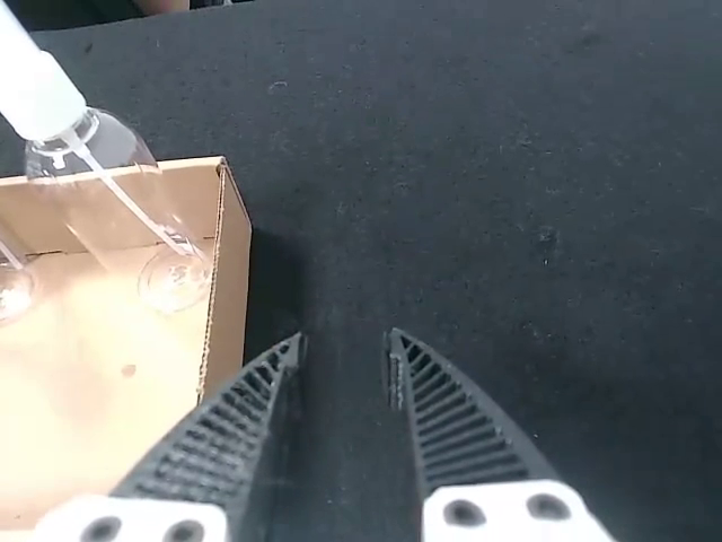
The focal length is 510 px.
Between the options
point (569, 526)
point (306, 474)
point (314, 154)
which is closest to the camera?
point (569, 526)

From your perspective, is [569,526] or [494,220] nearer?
[569,526]

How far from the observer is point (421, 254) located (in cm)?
26.9

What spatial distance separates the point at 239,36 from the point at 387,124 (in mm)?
143

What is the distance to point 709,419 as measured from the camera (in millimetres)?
217

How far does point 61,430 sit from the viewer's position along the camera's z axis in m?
0.244

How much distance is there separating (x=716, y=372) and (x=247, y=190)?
25.3 centimetres

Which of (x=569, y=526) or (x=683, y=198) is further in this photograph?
(x=683, y=198)

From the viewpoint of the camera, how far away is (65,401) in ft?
0.824

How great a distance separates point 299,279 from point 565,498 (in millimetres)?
202

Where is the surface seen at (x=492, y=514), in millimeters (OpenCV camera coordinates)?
(21, 37, 77)

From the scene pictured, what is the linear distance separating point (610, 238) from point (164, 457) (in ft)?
0.790

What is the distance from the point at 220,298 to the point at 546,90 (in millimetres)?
231

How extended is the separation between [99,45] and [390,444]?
1.174 feet

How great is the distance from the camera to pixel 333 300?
262 millimetres

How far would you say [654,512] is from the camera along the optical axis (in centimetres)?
20.3

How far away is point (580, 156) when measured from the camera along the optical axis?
11.31 inches

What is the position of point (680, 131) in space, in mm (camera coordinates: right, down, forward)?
(183, -75, 288)

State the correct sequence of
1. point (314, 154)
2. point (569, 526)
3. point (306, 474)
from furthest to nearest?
point (314, 154), point (306, 474), point (569, 526)

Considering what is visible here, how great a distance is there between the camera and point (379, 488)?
0.219 meters

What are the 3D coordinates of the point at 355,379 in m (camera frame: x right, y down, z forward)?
(0.001, 0.054, 0.241)

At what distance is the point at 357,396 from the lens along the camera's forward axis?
238 millimetres

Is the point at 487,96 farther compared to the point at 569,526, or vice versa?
the point at 487,96
